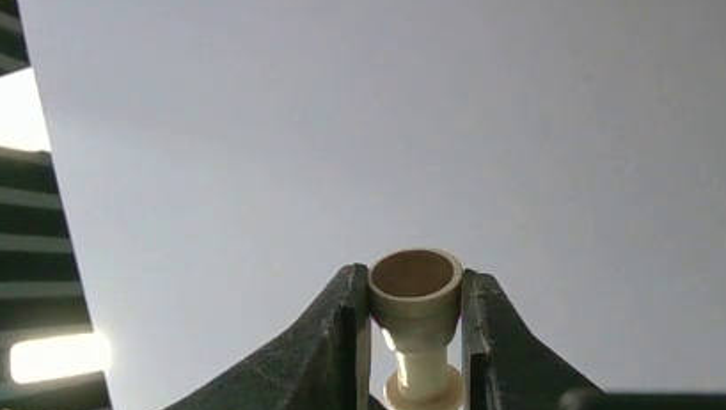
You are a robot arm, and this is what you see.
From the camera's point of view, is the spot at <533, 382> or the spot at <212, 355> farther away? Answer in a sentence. Comparing how far the spot at <212, 355> and the spot at <533, 382> are from the camera, the farther is the spot at <212, 355>.
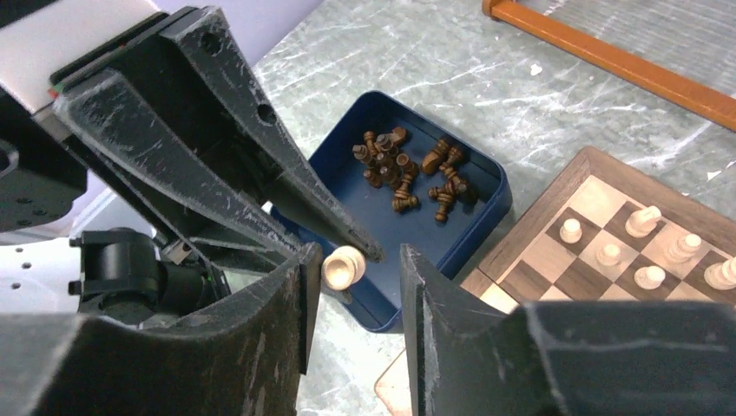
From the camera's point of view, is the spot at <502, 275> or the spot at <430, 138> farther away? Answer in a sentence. Comparing how far the spot at <430, 138> and the spot at <502, 275> are from the camera, the farther is the spot at <430, 138>.
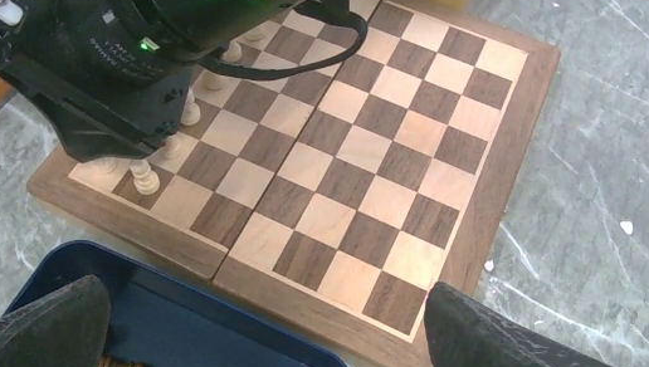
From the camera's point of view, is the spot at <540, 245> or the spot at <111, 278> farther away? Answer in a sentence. Comparing how far the spot at <111, 278> and the spot at <540, 245> are from the camera, the farther is the spot at <540, 245>.
